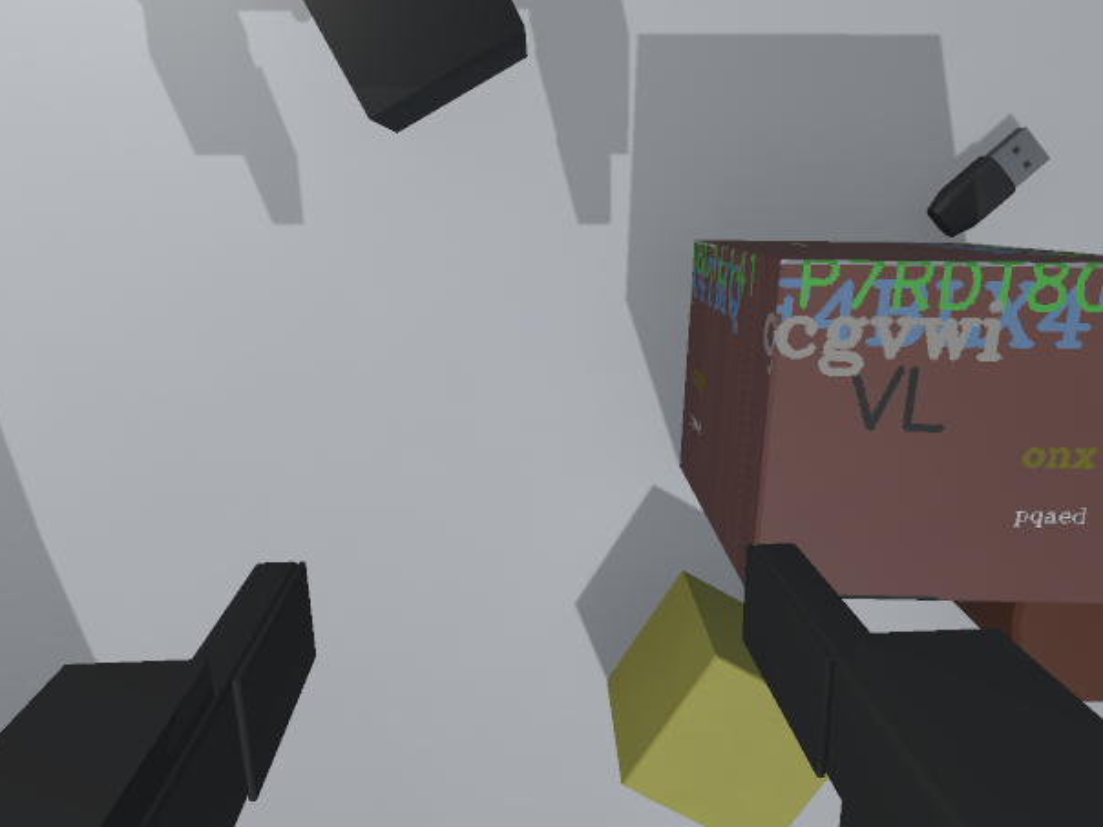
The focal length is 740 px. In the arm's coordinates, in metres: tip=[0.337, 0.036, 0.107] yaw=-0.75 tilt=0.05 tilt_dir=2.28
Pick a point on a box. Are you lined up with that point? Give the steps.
Box: at (903, 415)
Spot straight below the gripper: (533, 425)
Gap right in the picture ≈ 0.077 m
Gap up in the picture ≈ 0.026 m
Picture right, in the arm's axes = (cos(yaw), sin(yaw)) = (cos(-0.75), sin(-0.75)) = (0.732, -0.682)
Picture up, in the arm's axes = (-sin(yaw), cos(yaw)) = (0.682, 0.732)
Move = gap right × picture right + gap up × picture up = 0.077 × (0.732, -0.682) + 0.026 × (0.682, 0.732) = (0.074, -0.033) m
New position = tip + move = (0.337, 0.036) + (0.074, -0.033) = (0.411, 0.003) m
Length of the move = √(0.074² + (-0.033)²) = 0.081 m
Lined up (within 0.02 m)? 0.081 ≥ 0.02, so no
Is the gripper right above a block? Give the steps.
Block: at (705, 718)
Spot straight below the gripper: (533, 425)
Gap right in the picture ≈ 0.048 m
Gap up in the picture ≈ -0.072 m
Picture right, in the arm's axes = (cos(yaw), sin(yaw)) = (cos(-0.75), sin(-0.75)) = (0.732, -0.682)
Picture up, in the arm's axes = (-sin(yaw), cos(yaw)) = (0.682, 0.732)
Move = gap right × picture right + gap up × picture up = 0.048 × (0.732, -0.682) + (-0.072) × (0.682, 0.732) = (-0.014, -0.085) m
New position = tip + move = (0.337, 0.036) + (-0.014, -0.085) = (0.323, -0.049) m
Length of the move = √((-0.014)² + (-0.085)²) = 0.086 m
Lined up (within 0.02 m)? 0.086 ≥ 0.02, so no
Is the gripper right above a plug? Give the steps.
Plug: at (987, 183)
Spot straight below the gripper: (533, 425)
Gap right in the picture ≈ 0.131 m
Gap up in the picture ≈ 0.072 m
Picture right, in the arm's axes = (cos(yaw), sin(yaw)) = (cos(-0.75), sin(-0.75)) = (0.732, -0.682)
Picture up, in the arm's axes = (-sin(yaw), cos(yaw)) = (0.682, 0.732)
Move = gap right × picture right + gap up × picture up = 0.131 × (0.732, -0.682) + 0.072 × (0.682, 0.732) = (0.145, -0.037) m
New position = tip + move = (0.337, 0.036) + (0.145, -0.037) = (0.482, -0.001) m
Length of the move = √(0.145² + (-0.037)²) = 0.150 m
Lined up (within 0.02 m)? 0.150 ≥ 0.02, so no
